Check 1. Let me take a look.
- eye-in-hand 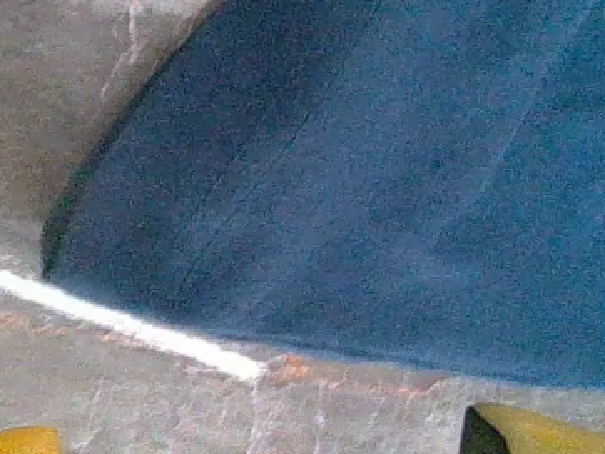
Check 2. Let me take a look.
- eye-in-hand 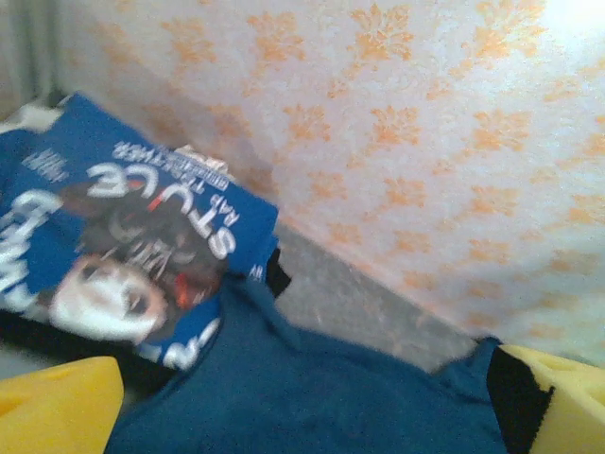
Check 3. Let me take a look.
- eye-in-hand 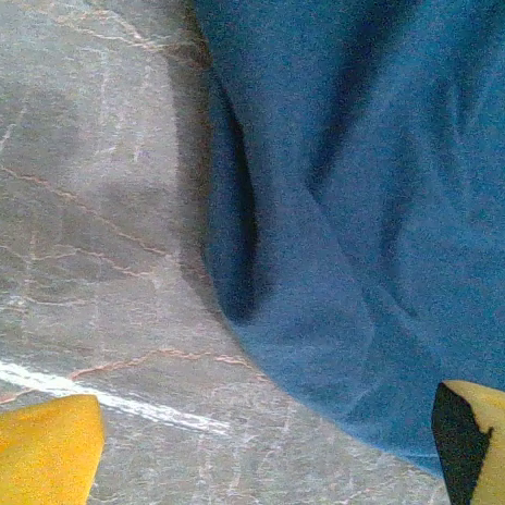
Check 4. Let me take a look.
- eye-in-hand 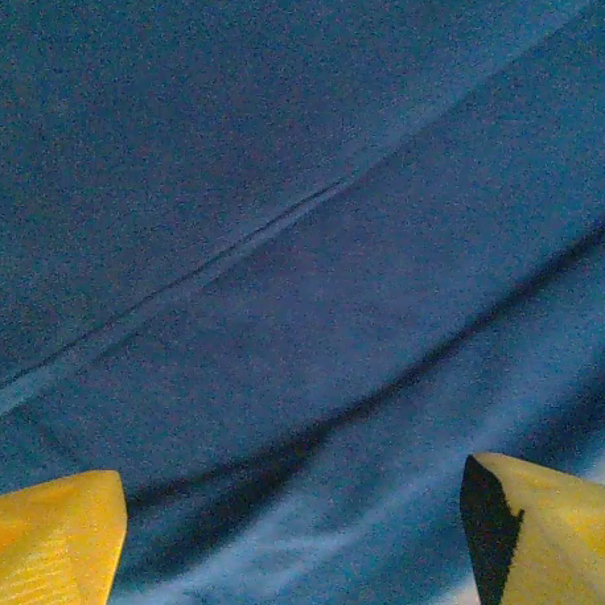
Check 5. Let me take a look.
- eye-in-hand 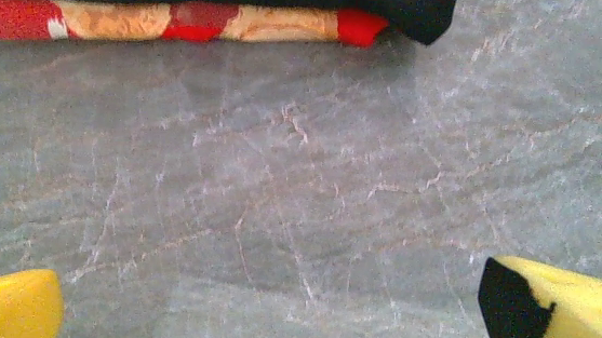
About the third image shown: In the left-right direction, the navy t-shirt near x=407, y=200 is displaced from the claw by 6.7 centimeters right.
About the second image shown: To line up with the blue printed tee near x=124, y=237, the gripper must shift left.
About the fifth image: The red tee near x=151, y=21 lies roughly 14.9 centimeters from the fingertips.
